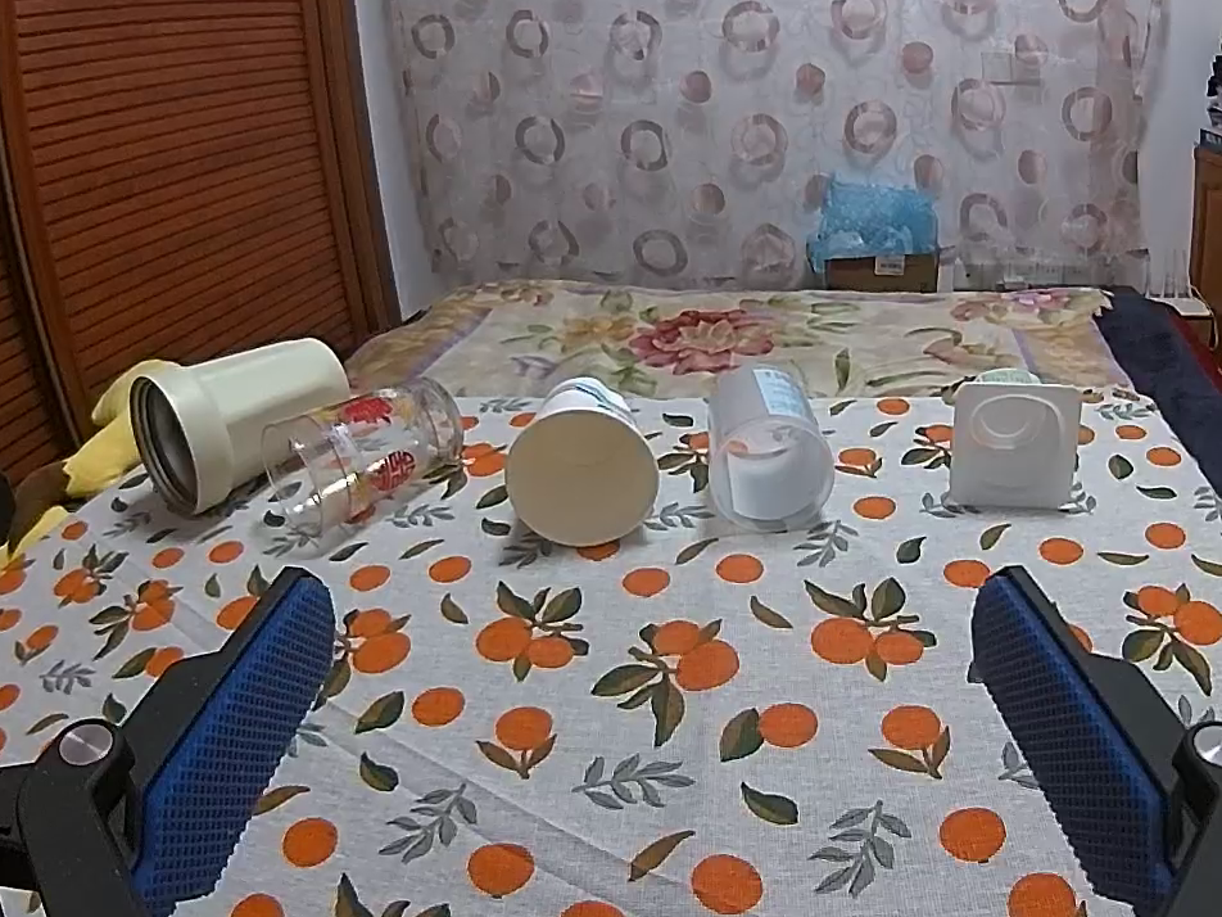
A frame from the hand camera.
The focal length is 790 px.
Give me the width of the paper cup at (582, 468), please. (Unit: millimeters) Return JSON.
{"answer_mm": 70}
Which is the more distant of the paper cup at (582, 468) and the orange-print bedspread at (654, 844)? Return JSON.
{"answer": "paper cup"}
Estimate, in the real 3D scene, the distance from the orange-print bedspread at (654, 844) to the paper cup at (582, 468). (Unit: millimeters) Return JSON.
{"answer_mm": 185}
